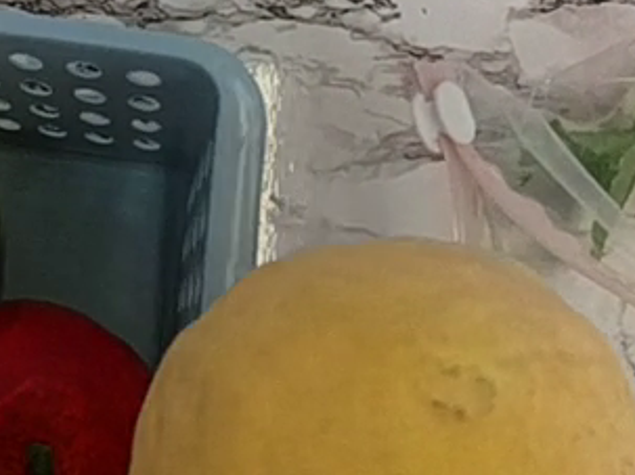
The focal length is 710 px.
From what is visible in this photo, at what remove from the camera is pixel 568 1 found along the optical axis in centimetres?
28.1

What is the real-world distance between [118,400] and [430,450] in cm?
10.8

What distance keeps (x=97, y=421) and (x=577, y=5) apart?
252 mm

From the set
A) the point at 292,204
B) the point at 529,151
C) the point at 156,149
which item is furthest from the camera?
the point at 529,151

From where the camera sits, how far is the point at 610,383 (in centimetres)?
7.9

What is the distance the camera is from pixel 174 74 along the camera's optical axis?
0.524 ft

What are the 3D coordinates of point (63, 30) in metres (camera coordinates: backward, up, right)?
(-0.147, 0.045, -0.058)

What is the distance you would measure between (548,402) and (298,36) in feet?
0.66

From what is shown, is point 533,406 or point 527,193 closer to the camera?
point 533,406

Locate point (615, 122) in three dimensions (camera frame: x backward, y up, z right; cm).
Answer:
(-27.4, 4.7, 12.4)

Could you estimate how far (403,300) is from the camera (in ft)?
0.26

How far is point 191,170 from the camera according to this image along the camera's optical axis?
217 mm

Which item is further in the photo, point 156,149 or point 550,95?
point 550,95

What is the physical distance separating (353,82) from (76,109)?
107mm

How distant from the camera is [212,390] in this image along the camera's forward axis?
3.00 inches

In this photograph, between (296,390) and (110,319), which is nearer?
(296,390)

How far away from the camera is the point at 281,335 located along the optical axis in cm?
7.7

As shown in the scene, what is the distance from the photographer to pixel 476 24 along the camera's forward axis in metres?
0.27

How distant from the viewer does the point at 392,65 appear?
257 millimetres

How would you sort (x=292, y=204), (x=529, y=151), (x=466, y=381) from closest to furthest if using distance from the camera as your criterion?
(x=466, y=381)
(x=292, y=204)
(x=529, y=151)

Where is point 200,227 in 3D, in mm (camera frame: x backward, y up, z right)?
(-164, 2, -27)

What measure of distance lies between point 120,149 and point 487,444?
0.17m

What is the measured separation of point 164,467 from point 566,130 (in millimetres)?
235
